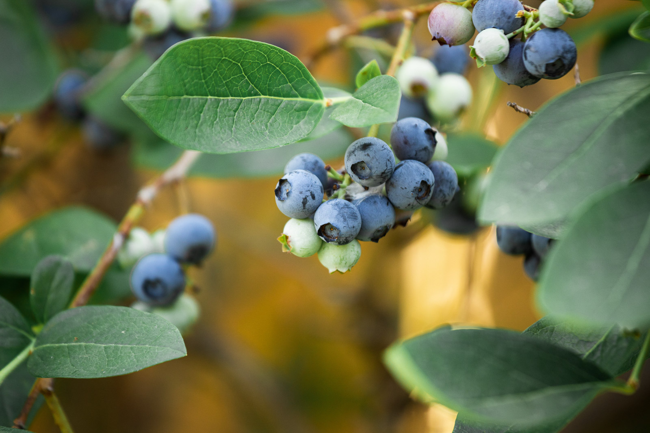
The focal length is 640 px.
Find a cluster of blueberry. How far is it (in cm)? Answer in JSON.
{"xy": [360, 193], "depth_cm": 17.4}
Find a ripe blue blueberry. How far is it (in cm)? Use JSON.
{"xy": [550, 53], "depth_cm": 15.7}
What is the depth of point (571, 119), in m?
0.14
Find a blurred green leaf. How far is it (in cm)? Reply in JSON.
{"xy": [495, 374], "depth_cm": 14.1}
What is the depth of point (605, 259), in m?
0.13
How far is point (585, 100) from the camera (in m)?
0.15
